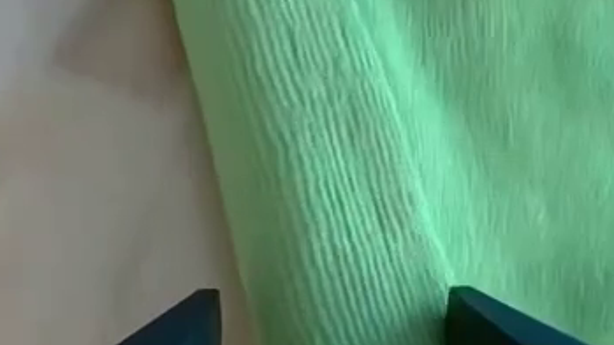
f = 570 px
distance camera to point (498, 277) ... 14 cm
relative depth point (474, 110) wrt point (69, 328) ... 3 cm
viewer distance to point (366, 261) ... 12 cm
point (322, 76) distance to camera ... 13 cm
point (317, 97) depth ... 12 cm
